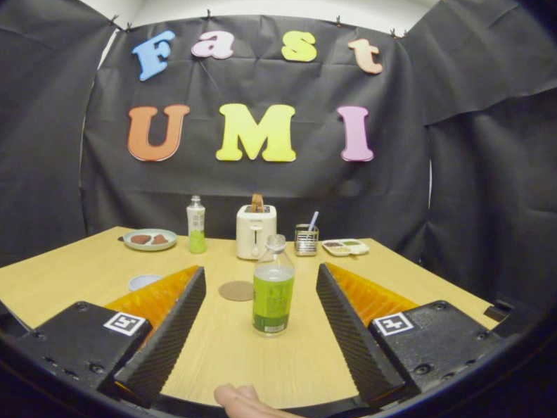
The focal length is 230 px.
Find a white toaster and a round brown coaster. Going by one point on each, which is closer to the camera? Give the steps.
White toaster: pixel (256, 231), depth ≈ 66.6 cm
Round brown coaster: pixel (236, 290), depth ≈ 45.8 cm
Compare the depths: 45.8 < 66.6
Answer: round brown coaster
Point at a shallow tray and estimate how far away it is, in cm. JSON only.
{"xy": [345, 247], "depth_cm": 73.9}
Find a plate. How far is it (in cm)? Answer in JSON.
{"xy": [150, 240], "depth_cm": 72.1}
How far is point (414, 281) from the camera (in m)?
0.423
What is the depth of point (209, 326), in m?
0.307
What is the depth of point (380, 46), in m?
1.006
